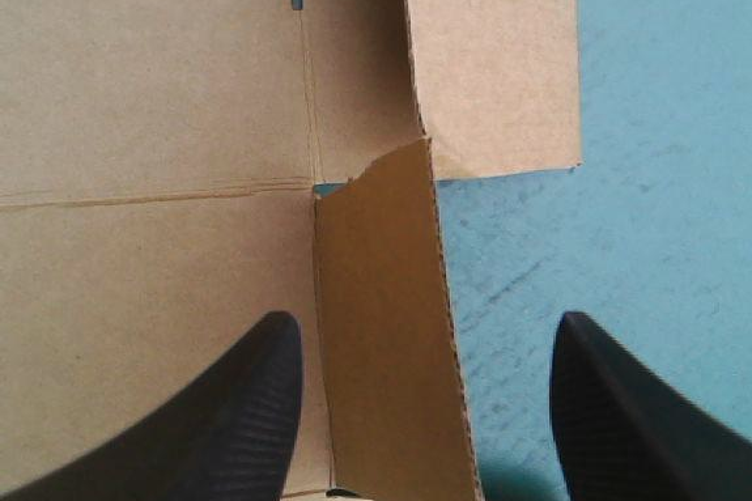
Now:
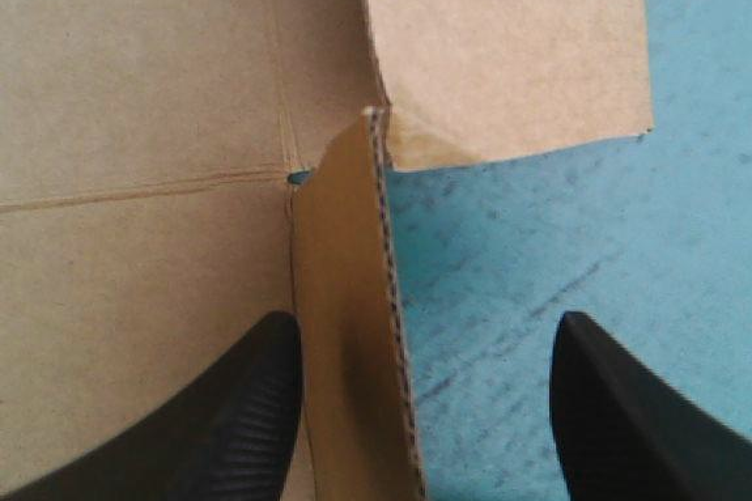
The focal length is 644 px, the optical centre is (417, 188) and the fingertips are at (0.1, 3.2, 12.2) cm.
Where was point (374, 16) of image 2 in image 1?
[417, 77]
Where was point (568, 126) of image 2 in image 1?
[528, 156]
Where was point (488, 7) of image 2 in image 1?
[482, 73]
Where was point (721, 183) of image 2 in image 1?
[627, 206]
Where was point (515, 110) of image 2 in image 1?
[497, 143]
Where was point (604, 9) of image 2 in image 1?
[553, 77]
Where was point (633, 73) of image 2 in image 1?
[570, 123]
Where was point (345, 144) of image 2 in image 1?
[397, 160]
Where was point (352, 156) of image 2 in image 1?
[405, 169]
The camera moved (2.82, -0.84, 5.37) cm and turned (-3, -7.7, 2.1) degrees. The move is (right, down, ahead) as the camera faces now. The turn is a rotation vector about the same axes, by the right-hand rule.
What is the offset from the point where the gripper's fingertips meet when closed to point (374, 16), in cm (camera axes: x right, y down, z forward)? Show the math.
Match in image 1: (417, 77)
Lens distortion: small
Corrected for the turn = (417, 77) rotated by (3, 7.7, -2.1) degrees = (500, 39)
Disparity in x = 500 - 374 = 126 px
Pixels from centre = 500 - 417 = 83 px
Depth = (focal length * move right - pixels from centre * move ahead) / disparity = (644 * 2.82 - 83 * 5.37) / 126 = (1816.08 - 445.71) / 126 = 1370.37 / 126 = 10.9 cm
Right of the camera = (x - centre x) * depth / focal length = (374 - 417) * 10.9 / 644 = -0.7 cm
Down from the camera = (y - centre y) * depth / focal length = (16 - 188) * 10.9 / 644 = -2.9 cm
From the fingertips = (right, down, depth) - fingertips = (-0.7, -2.9, 10.9) - (0.1, 3.2, 12.2) = (-0.8, -6.1, -1.3) cm
Is that point where the fingertips would close? no
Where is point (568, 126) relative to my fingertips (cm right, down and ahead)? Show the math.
Match in image 1: (528, 156)
Lens distortion: small
Corrected for the turn = (528, 156) rotated by (3, 7.7, -2.1) degrees = (619, 115)
Disparity in x = 619 - 568 = 51 px
Pixels from centre = 619 - 417 = 202 px
Depth = (focal length * move right - pixels from centre * move ahead) / disparity = (644 * 2.82 - 202 * 5.37) / 51 = (1816.08 - 1084.74) / 51 = 731.34 / 51 = 14.3 cm
Right of the camera = (x - centre x) * depth / focal length = (568 - 417) * 14.3 / 644 = 3.4 cm
Down from the camera = (y - centre y) * depth / focal length = (126 - 188) * 14.3 / 644 = -1.4 cm
From the fingertips = (right, down, depth) - fingertips = (3.4, -1.4, 14.3) - (0.1, 3.2, 12.2) = (3.3, -4.6, 2.1) cm
Is that point where the fingertips would close? no
